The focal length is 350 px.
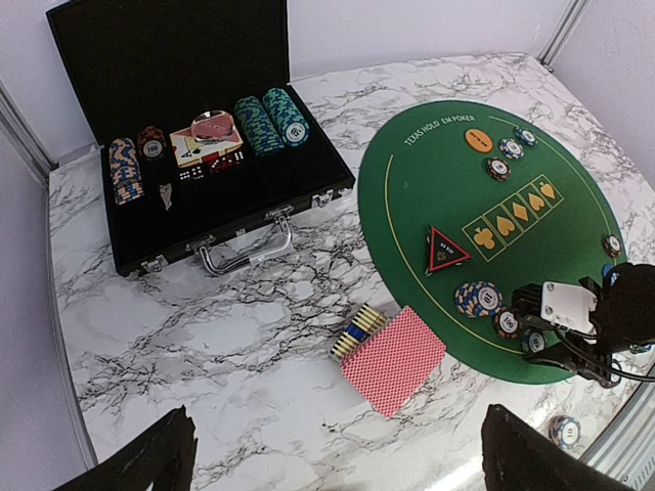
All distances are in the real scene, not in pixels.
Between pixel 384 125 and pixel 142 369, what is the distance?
464 millimetres

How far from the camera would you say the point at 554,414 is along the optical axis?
33.2 centimetres

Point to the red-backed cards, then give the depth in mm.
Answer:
[394,357], 316 mm

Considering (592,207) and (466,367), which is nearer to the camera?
(466,367)

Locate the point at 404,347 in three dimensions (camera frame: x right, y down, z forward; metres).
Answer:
(0.069, 0.092, 0.321)

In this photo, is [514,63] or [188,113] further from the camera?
[514,63]

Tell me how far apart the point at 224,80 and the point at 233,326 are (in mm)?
328

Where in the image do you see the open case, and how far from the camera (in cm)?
(205, 62), 38.7 cm

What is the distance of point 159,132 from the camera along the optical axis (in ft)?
1.333

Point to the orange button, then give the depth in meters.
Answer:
[478, 136], 0.515 meters

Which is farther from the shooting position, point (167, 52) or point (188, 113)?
point (188, 113)

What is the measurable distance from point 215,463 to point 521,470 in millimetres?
314

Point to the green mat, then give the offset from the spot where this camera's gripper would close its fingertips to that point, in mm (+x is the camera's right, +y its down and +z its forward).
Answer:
(430, 184), offset (132, -146, 364)

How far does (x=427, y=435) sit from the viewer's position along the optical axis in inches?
12.49

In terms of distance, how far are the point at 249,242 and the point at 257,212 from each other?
4.1cm

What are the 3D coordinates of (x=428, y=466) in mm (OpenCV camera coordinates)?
(98, 223, 302)

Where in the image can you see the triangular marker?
[447, 250]

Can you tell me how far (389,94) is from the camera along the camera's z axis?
541 mm

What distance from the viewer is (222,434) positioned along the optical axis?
29.9cm

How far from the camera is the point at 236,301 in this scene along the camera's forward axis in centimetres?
36.1

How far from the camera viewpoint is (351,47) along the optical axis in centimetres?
53.2

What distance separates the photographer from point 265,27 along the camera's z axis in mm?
390
